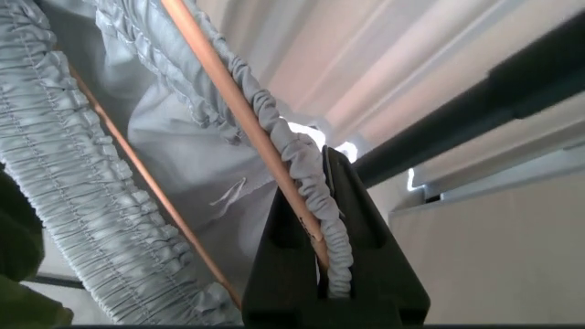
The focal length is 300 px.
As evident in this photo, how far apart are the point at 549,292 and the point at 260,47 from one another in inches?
45.61

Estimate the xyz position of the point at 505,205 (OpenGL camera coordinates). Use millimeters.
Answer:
(794, -148, -1058)

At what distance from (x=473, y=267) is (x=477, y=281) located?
49 mm

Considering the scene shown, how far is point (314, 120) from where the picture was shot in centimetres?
130.1

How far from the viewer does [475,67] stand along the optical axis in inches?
37.06

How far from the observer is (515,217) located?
39.86 inches

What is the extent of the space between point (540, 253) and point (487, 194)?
26.9 centimetres

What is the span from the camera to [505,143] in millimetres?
1234

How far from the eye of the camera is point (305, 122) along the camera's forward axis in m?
1.31

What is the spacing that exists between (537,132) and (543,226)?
0.41 metres

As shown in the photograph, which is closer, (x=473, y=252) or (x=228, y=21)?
(x=228, y=21)

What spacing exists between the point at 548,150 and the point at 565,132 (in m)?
0.09

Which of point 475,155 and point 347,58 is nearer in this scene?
point 347,58

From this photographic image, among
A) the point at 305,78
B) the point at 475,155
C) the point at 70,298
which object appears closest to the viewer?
the point at 70,298

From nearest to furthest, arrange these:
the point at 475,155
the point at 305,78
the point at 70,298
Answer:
the point at 70,298, the point at 305,78, the point at 475,155

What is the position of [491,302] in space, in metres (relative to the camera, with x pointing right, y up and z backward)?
(0.702, -0.475, -0.996)

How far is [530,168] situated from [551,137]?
0.14 meters

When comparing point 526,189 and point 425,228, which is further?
point 425,228

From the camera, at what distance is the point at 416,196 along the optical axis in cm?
161.4

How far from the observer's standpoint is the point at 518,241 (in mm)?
982

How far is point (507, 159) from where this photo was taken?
125.5cm

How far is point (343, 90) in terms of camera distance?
1113mm

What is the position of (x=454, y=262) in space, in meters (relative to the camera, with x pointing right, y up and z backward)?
(0.659, -0.388, -1.150)
